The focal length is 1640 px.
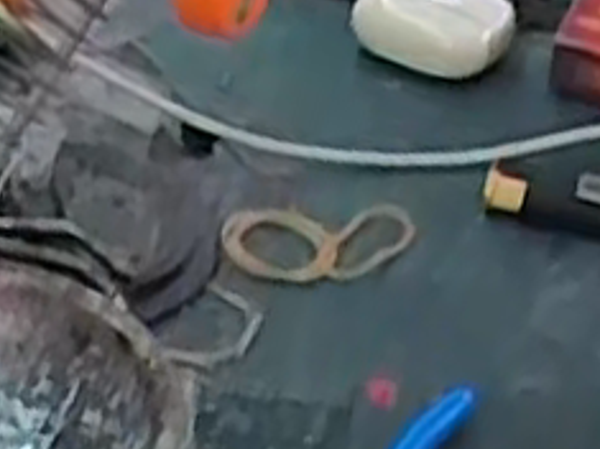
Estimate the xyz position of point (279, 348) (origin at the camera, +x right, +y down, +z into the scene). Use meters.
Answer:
(-0.006, 0.035, 0.472)

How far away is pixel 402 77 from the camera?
59.7 cm

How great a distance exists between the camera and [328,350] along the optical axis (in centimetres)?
47.3

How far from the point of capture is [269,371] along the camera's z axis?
46.5cm

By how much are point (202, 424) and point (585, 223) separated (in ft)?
0.505

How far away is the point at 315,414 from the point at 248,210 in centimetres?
9.4

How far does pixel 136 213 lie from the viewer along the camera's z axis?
0.511m

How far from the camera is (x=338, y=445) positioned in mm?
447

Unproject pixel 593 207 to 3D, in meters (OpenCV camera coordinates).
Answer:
(0.091, -0.005, 0.532)

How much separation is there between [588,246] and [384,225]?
0.064 metres

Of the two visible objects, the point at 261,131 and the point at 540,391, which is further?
the point at 261,131

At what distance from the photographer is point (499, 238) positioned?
52.7 centimetres

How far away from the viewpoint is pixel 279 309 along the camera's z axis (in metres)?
0.486

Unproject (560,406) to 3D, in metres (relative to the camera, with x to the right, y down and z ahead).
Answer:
(0.073, 0.052, 0.473)

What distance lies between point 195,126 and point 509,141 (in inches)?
4.19

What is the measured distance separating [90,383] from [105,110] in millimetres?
149

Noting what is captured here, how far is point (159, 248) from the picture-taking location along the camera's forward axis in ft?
1.610

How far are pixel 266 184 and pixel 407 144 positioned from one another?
5.8 centimetres

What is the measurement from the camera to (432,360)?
1.564ft
